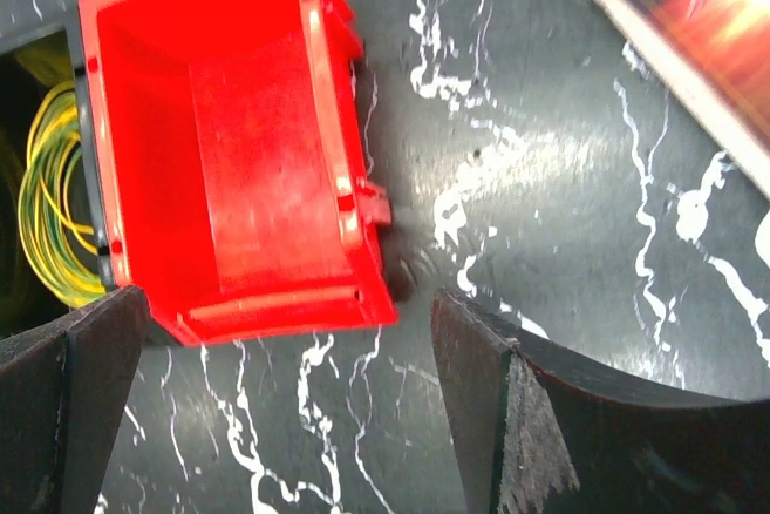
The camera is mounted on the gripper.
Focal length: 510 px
Prompt: Left or right: which direction should I push the book @ <706, 8> to close its gap with the photo's centre line?
Response: left

Prompt: Where would you grab the book @ <706, 8>, its right or left side, to pull it out toward the nearest side edge of the image?
Response: right

